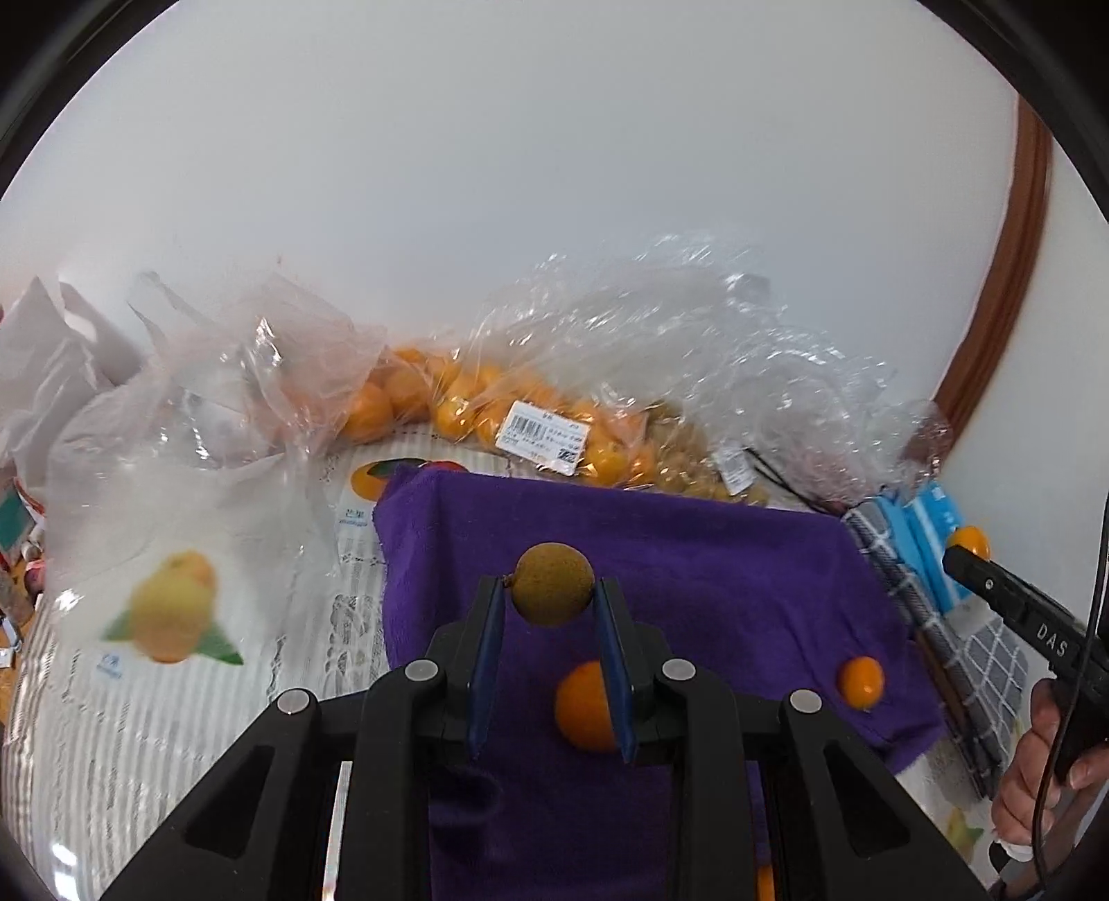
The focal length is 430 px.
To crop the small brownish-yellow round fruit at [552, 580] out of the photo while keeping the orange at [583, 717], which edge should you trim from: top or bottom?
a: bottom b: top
b
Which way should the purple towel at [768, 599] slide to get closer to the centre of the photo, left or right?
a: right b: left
b
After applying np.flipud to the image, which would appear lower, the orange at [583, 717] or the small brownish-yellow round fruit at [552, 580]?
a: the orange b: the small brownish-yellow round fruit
b
